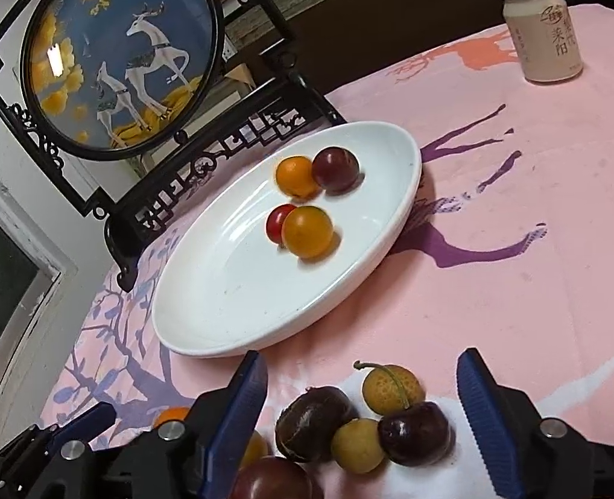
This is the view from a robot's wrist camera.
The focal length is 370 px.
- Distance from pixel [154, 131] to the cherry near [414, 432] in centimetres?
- 48.5 centimetres
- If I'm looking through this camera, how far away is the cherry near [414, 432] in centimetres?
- 12.4 centimetres
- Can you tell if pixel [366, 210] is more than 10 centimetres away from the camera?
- yes
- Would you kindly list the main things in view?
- In view are small round fruits, a white dish, a framed decorative panel, a pale can, a patterned tablecloth and a black gripper.
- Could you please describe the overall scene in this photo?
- A black gripper reaches over a table covered with a pink patterned cloth, with several small round fruits between and around its fingers. Beyond them is a white oval dish holding four more small round items in orange and dark red tones. A decorative round panel showing two white deer stands in an ornate black frame at the upper left, and part of a pale can is visible at the upper right.
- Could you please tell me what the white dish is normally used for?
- It is normally used for holding or serving food.
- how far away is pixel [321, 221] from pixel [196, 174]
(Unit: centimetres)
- 32.9 centimetres
